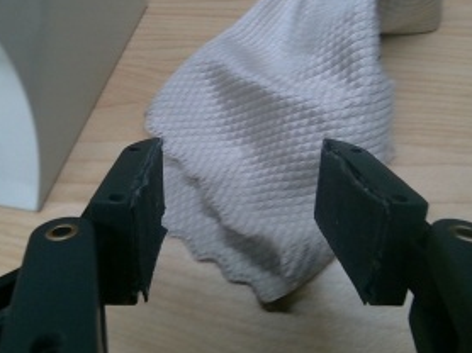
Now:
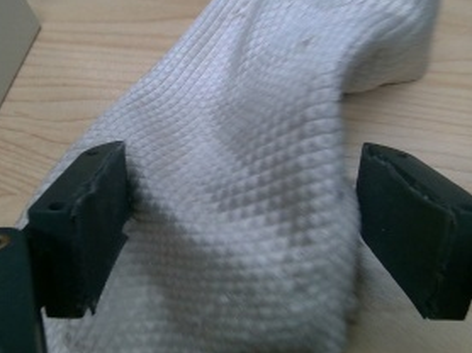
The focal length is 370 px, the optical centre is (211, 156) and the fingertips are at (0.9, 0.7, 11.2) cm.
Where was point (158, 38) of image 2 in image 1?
[234, 10]
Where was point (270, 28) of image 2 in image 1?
out of view
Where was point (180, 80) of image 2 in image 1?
[255, 30]
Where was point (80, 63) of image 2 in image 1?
[178, 26]
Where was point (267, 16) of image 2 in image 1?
out of view
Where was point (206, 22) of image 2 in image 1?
out of view
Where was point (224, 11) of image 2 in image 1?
out of view
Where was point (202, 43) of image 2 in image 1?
[270, 8]
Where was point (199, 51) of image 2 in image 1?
[268, 13]
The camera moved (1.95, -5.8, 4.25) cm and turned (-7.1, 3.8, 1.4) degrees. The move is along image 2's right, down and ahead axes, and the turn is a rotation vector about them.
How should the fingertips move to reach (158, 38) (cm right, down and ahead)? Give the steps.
In image 1: (234, 10)
Lens distortion: small
Corrected for the turn = (234, 10) rotated by (7.1, -3.8, -1.4) degrees = (206, -46)
Parallax in y = -46 - 38 = -84 px
Pixels from centre = -46 - 156 = -202 px
Depth = (focal length * move down - pixels from centre * move ahead) / parallax = (370 * (-5.8) - (-202) * 4.25) / (-84) = (-2146 - (-858.5)) / (-84) = -1287.5 / (-84) = 15.3 cm
Right of the camera = (x - centre x) * depth / focal length = (158 - 211) * 15.3 / 370 = -2.2 cm
Down from the camera = (y - centre y) * depth / focal length = (38 - 156) * 15.3 / 370 = -4.9 cm
From the fingertips = (right, down, depth) - fingertips = (-2.2, -4.9, 15.3) - (0.9, 0.7, 11.2) = (-3.1, -5.6, 4.1) cm
Would closing now pinch that exact spot? no
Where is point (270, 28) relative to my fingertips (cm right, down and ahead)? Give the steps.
In image 1: out of view, so can't triangulate
Depth by eye: about 10.9 cm
Right of the camera = (x - centre x) * depth / focal length = (270 - 211) * 10.9 / 370 = 1.7 cm
Down from the camera = (y - centre y) * depth / focal length = (28 - 156) * 10.9 / 370 = -3.8 cm
From the fingertips = (right, down, depth) - fingertips = (1.7, -3.8, 10.9) - (0.9, 0.7, 11.2) = (0.8, -4.5, -0.3) cm
Would closing now pinch that exact spot? no
